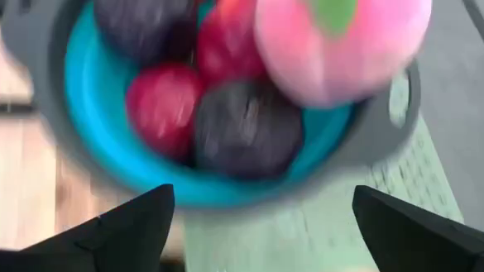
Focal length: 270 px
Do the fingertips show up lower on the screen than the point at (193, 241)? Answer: No.
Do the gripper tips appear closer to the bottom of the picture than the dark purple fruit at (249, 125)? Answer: Yes.
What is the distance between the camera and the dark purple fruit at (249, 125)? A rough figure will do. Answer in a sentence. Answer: The depth is 12 cm.
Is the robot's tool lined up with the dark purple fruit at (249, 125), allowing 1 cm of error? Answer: No
